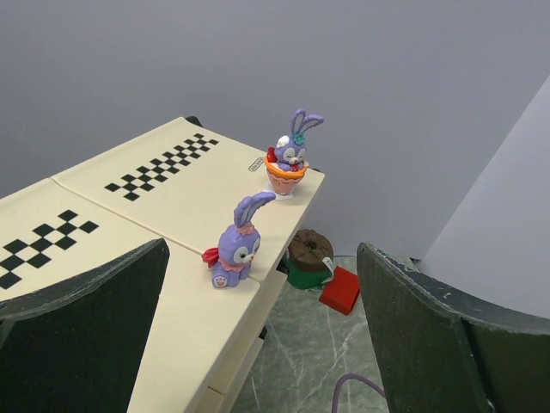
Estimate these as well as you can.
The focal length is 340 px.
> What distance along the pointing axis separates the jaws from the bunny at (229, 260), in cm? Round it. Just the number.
5
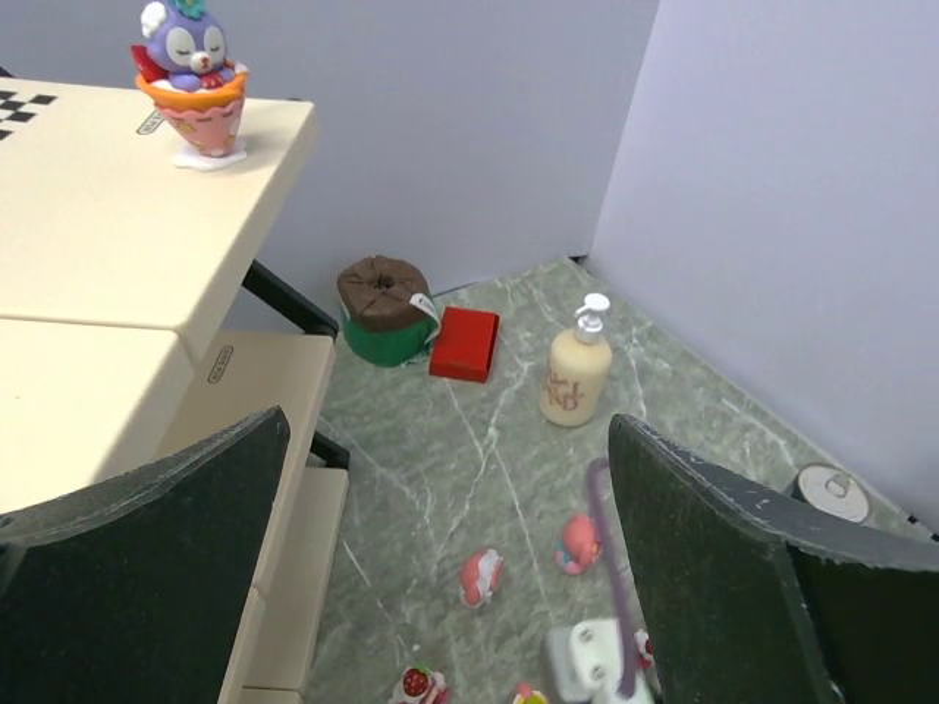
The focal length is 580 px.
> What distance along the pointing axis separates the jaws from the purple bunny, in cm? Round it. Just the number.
20
